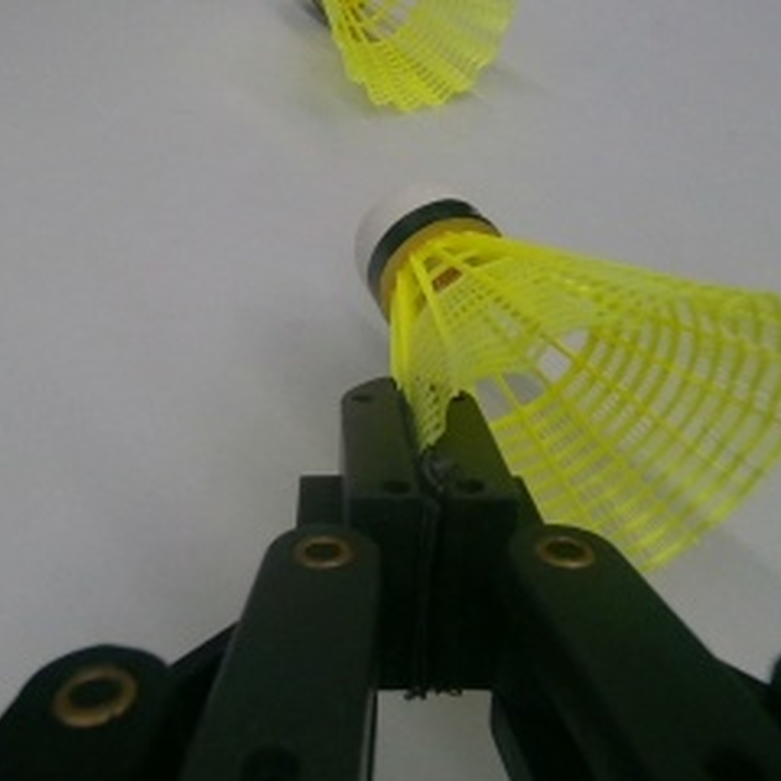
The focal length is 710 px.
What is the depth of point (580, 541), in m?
0.073
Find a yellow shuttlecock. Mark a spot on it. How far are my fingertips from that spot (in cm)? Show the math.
Where the fingertips would meet: pixel (399, 431), depth ≈ 11.2 cm
Yellow shuttlecock: pixel (418, 43), depth ≈ 24.2 cm
Forward = object depth - fingertip depth = 24.2 - 11.2 = 13.0 cm
Right of the fingertips ≈ 1.7 cm
Down from the fingertips ≈ -12.5 cm
Distance = √(forward² + right² + down²) = √(13.0² + 1.7² + (-12.5)²) = 18.1 cm
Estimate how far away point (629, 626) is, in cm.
6.0
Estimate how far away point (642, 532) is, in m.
0.127
